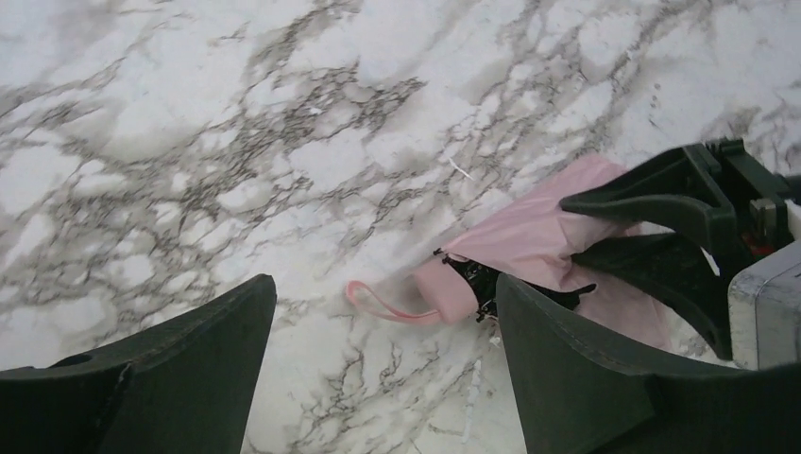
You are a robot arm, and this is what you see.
<question>Between the pink fabric seen at (524, 241) and the image centre, which has the larger pixel x-coordinate, the centre or the object?</question>
<answer>The object</answer>
<question>If I poke the pink fabric seen at (524, 241) on its right side, will it slide toward the centre of the photo?</question>
<answer>Yes</answer>
